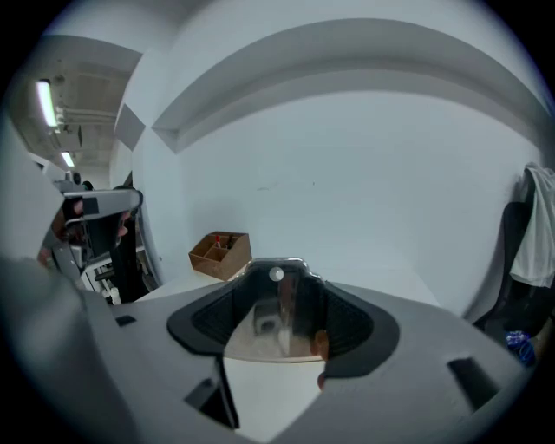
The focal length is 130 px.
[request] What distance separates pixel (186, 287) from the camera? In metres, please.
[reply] Estimated at 0.38 m.
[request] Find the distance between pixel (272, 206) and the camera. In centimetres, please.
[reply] About 45 cm from the camera.
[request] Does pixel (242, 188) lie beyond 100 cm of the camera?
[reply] nope
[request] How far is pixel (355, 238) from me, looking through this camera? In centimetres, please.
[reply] Roughly 37 cm from the viewpoint.
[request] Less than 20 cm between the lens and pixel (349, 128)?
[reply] nope
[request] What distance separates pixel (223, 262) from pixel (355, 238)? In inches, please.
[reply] That's roughly 17 in.
